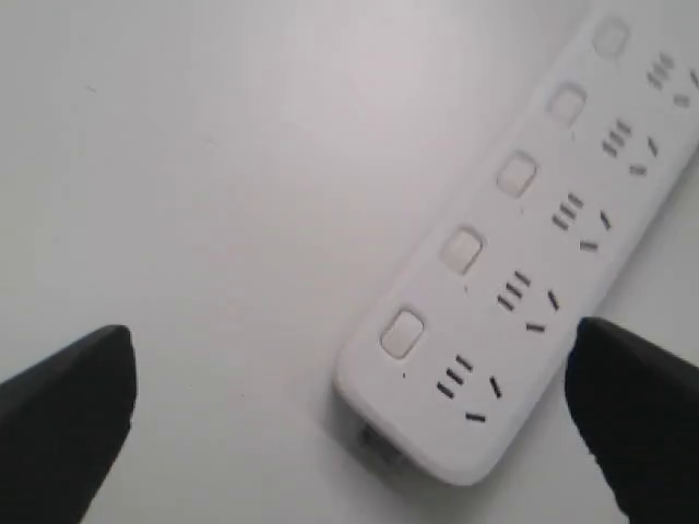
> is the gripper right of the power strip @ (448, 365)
Nope
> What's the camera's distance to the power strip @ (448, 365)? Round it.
0.21 meters
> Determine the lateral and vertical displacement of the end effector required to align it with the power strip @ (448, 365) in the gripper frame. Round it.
Right by 0.04 meters, down by 0.05 meters
